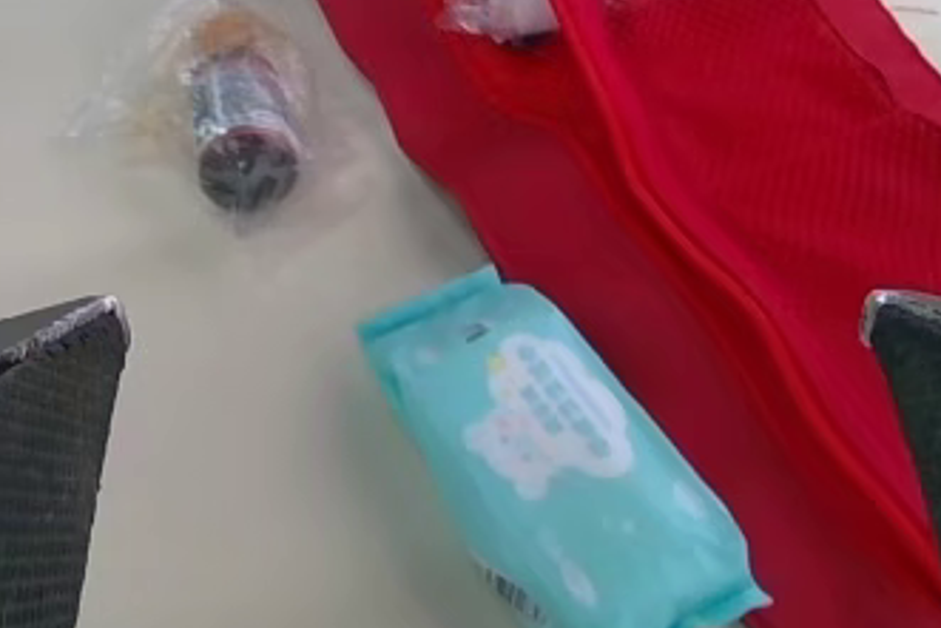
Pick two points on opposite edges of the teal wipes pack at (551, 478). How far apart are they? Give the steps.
True span ≈ 4.7 cm
Edge pixels: (471, 546), (636, 407)
Span in pixels = √((636 − 471)² + (546 − 407)²) = 216 px
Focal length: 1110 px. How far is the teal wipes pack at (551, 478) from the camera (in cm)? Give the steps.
Depth = focal length × true span / span in pixels = 1110 × 4.7 / 216 = 24.2 cm
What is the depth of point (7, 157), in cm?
30.9
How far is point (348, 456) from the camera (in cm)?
25.6
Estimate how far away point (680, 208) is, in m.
0.291
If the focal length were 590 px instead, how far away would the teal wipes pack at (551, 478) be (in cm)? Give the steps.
Depth = focal length × true span / span in pixels = 590 × 4.7 / 216 = 12.8 cm
